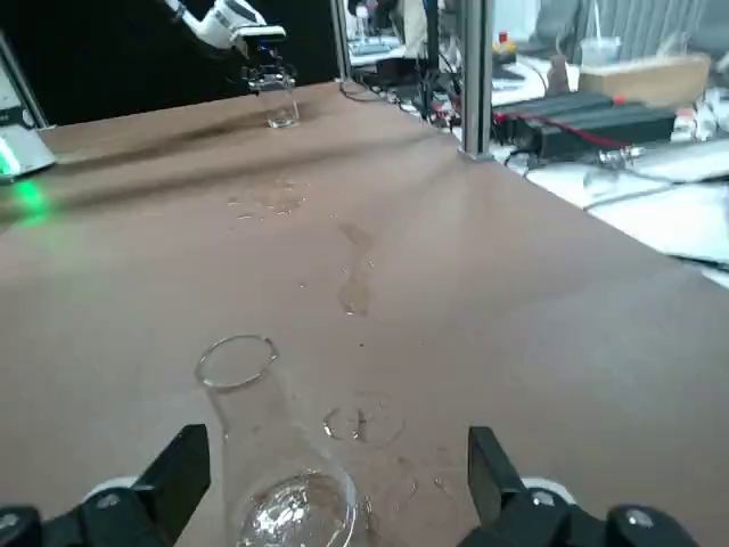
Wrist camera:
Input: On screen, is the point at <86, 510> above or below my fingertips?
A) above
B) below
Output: B)
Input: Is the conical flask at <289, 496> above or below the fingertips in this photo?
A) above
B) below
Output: B)
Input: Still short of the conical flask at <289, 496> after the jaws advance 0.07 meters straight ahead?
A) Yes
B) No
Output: A)
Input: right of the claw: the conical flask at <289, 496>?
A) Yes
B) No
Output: B)
